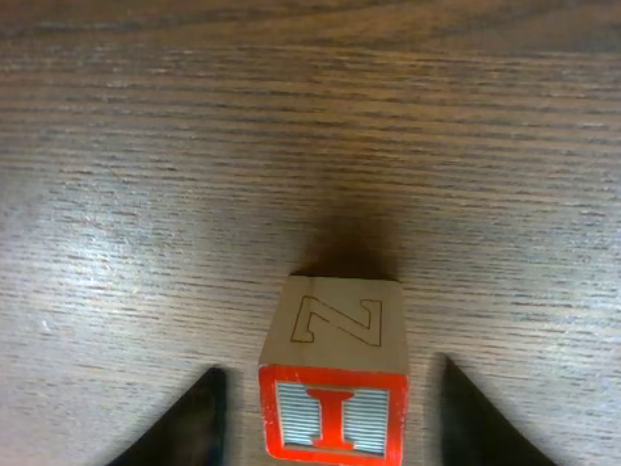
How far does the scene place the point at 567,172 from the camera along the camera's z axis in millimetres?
87

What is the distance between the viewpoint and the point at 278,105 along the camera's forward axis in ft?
0.30

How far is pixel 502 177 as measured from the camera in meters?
0.09

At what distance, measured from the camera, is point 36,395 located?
0.496 feet

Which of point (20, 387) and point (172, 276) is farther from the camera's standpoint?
point (20, 387)

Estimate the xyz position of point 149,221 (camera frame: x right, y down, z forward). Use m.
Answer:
(-0.041, -0.003, 0.109)

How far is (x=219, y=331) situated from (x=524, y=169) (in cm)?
8.9

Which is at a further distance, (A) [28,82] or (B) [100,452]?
(B) [100,452]

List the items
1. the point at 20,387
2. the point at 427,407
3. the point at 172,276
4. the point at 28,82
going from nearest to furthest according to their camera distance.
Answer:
1. the point at 427,407
2. the point at 28,82
3. the point at 172,276
4. the point at 20,387

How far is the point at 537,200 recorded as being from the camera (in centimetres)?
9.1

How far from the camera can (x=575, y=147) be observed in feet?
0.28

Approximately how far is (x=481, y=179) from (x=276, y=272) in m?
0.05

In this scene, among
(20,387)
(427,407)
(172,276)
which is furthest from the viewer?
(20,387)

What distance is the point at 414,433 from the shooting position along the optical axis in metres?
0.08

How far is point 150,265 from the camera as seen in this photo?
116mm

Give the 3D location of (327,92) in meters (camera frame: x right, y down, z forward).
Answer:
(0.004, -0.029, 0.087)

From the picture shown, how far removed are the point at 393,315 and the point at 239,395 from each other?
3.7 cm

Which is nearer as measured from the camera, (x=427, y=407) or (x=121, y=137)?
(x=427, y=407)

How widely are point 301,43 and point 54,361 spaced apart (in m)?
0.13

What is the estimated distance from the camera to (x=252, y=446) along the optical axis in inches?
5.60

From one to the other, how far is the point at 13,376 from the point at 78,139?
9.8 centimetres

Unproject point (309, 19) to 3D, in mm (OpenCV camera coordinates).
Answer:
(0, -41, 81)
